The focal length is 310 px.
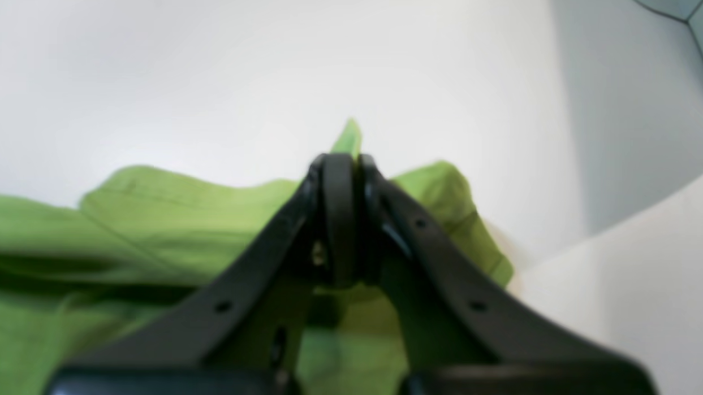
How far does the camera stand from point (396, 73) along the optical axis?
0.656 feet

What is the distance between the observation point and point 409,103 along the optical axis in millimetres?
192

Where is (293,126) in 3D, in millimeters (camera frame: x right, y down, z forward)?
(-34, -41, 182)

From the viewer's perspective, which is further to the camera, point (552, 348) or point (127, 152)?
point (127, 152)

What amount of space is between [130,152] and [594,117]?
277mm

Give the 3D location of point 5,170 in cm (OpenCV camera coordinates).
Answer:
(-18.7, -1.4, 16.6)

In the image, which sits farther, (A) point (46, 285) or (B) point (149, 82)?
(B) point (149, 82)

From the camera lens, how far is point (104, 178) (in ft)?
0.544

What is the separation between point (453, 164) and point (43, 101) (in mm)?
245

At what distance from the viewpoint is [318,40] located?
20.9cm

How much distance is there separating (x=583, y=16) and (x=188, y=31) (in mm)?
284

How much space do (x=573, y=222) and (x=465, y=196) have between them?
61 mm

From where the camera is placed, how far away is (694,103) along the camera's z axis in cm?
20.2

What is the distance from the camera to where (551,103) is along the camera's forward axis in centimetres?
19.6

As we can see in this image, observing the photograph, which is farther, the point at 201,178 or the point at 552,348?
the point at 201,178

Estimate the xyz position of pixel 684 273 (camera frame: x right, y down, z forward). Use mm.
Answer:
(176, 40, 159)

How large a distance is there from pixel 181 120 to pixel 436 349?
0.596 ft

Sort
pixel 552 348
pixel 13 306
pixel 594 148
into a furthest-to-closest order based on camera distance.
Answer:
pixel 594 148 → pixel 13 306 → pixel 552 348

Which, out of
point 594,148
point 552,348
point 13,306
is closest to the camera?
point 552,348

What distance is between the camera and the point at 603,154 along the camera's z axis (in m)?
0.183

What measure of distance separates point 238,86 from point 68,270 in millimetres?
128

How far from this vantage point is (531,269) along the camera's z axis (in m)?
0.156

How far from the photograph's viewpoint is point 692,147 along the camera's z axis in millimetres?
189
